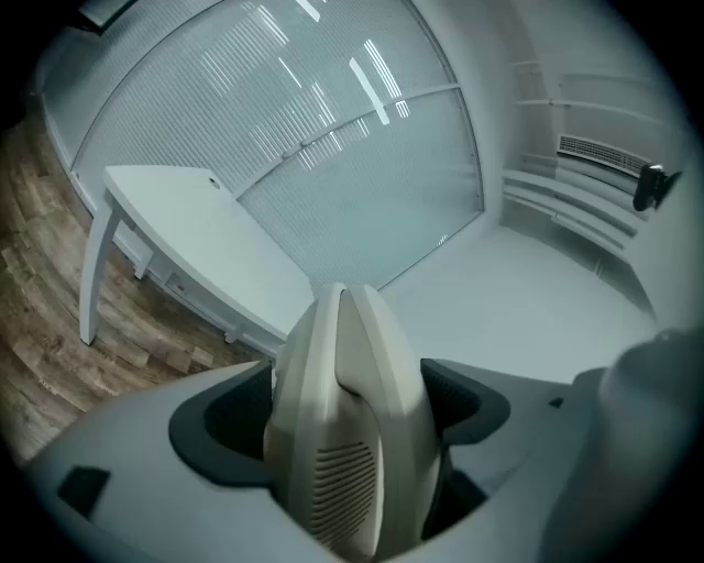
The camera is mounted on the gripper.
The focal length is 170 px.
Input: Ranking the spot at pixel <266, 251> and the table at <210, 247> by distance from the camera, which comes out farther?
Output: the spot at pixel <266, 251>
Input: In this photo, does the spot at pixel <234, 289> lie less than 80 cm from the point the shot was taken from?
Output: yes
Input: Estimate depth: the spot at pixel <421, 231>. Use cm.
Output: about 115.8 cm
Input: the spot at pixel <472, 232> or the spot at pixel <200, 298> nearer to camera
Output: the spot at pixel <200, 298>
Input: How far does the spot at pixel <429, 277> lie from the point of view of this shot (cm)?
Output: about 128.6 cm
Input: How far from the camera would you say the spot at pixel <350, 277> is (cm)?
Output: about 116.1 cm
Input: how far the spot at pixel <350, 277> from the table at <210, 247>
Use cm.
Output: about 89.3 cm
